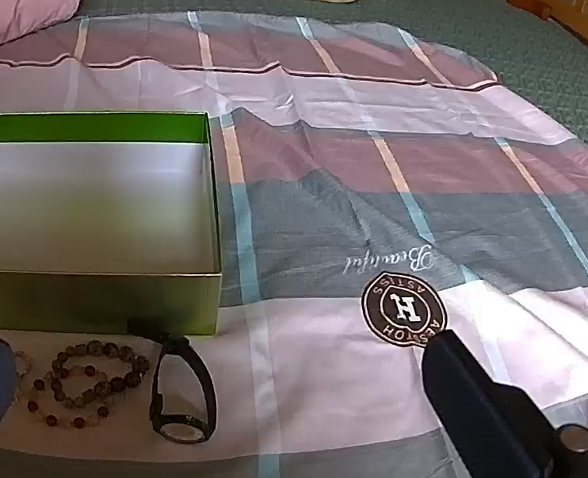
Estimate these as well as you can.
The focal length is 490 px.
The depth of the point at (303, 162) is 51.7 cm.
The scene depth at the point at (333, 46) is 80.7 cm.
The point at (158, 159) sits 47.6 cm from the camera.
From the viewpoint of this photo, the point at (401, 169) is 56.6 cm away.
The point at (278, 441) and the point at (303, 162) sit about 30.0 cm from each other.
The real-world distance between the point at (333, 46) and the point at (401, 169) is approximately 35.3 cm.
